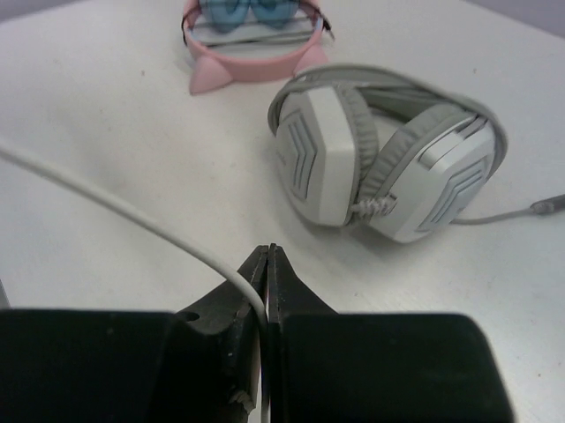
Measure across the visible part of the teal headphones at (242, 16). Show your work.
Real size ≈ 11.7 cm
Edge pixels: (205, 16), (293, 16)
Size in the image = 293 - 205 = 88 px
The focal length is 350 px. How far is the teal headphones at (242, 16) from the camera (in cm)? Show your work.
Depth = focal length × real size / size in the image = 350 × 11.7 / 88 = 46.5 cm
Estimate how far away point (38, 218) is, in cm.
28.8
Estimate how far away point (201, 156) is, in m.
0.334
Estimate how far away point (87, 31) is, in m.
0.481
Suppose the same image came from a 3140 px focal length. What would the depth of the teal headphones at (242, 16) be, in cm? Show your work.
Depth = focal length × real size / size in the image = 3140 × 11.7 / 88 = 417.5 cm
